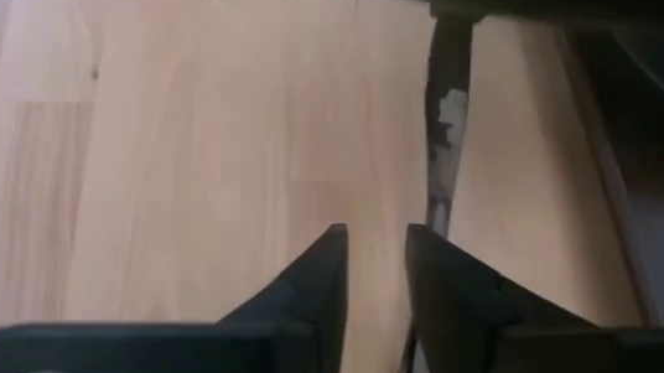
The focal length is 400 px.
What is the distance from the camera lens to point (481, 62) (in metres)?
0.234

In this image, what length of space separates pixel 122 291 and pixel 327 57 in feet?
0.507

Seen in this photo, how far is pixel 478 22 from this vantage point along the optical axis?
0.239 meters

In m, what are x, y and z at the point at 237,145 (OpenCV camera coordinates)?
(-0.047, -0.020, 0.202)

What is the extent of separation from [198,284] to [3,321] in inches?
3.06

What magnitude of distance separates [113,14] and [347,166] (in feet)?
0.494

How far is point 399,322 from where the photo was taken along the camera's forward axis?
18.3cm

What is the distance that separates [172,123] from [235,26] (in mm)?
66

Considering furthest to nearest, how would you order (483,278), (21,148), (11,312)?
(21,148), (11,312), (483,278)

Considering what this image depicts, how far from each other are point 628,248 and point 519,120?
8.4 centimetres

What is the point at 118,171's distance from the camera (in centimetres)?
19.1

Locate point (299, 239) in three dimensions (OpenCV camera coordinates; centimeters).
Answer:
(-1.5, 2.5, 19.0)

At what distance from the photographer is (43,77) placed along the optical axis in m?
0.202

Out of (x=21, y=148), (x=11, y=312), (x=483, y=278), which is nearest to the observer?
(x=483, y=278)

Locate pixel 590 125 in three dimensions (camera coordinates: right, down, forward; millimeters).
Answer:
(132, -31, 201)

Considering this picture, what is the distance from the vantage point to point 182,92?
0.681ft

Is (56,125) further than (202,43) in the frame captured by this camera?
No

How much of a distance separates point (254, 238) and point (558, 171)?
0.166 m

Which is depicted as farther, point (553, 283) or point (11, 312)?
point (553, 283)

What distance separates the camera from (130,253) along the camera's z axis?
7.09 inches

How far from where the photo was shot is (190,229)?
186mm

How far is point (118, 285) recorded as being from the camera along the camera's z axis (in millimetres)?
175

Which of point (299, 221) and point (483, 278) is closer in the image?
point (483, 278)
